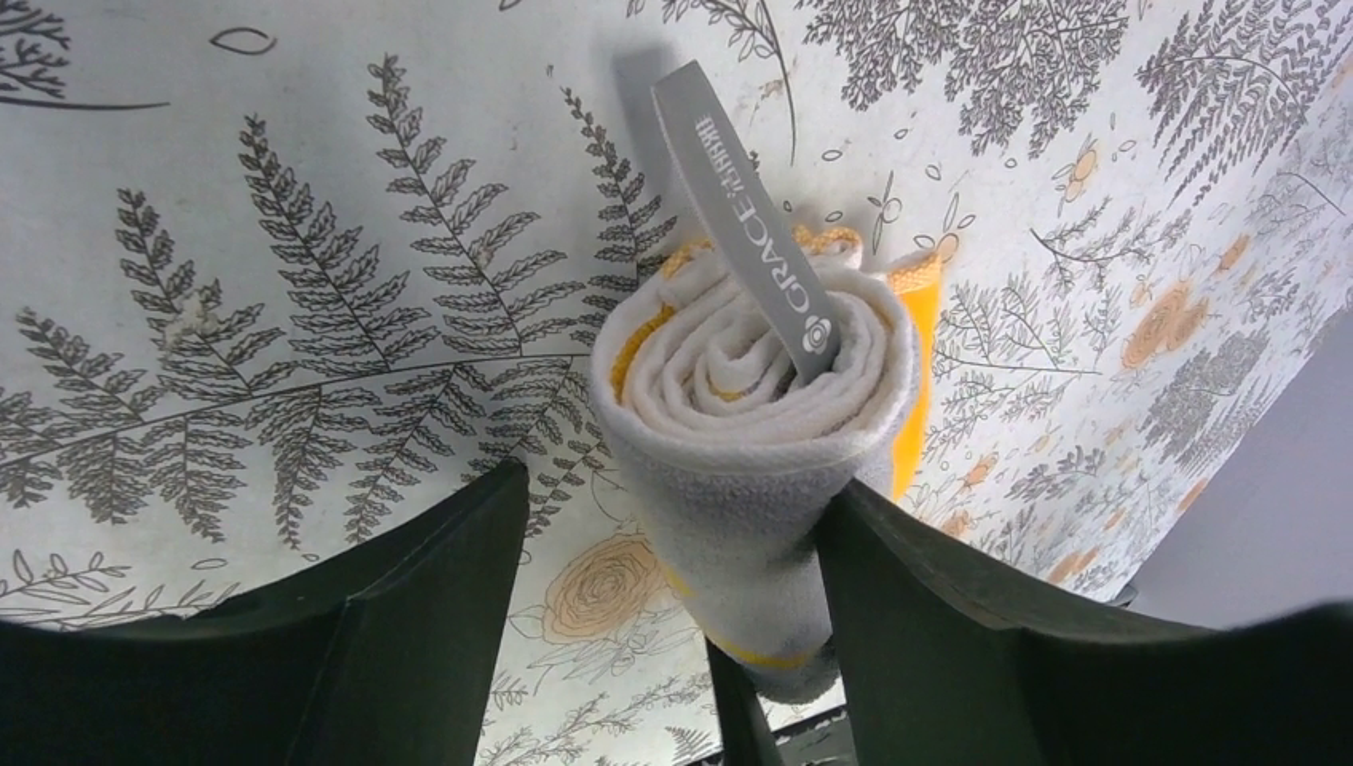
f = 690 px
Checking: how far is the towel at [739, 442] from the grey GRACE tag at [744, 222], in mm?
38 millimeters
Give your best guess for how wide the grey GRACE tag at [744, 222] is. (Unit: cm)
1.2 centimeters
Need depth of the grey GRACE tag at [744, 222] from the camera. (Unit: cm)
11.9 centimeters
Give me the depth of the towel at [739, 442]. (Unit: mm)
117 millimeters
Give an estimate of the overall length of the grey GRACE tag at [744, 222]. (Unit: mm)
58 millimeters
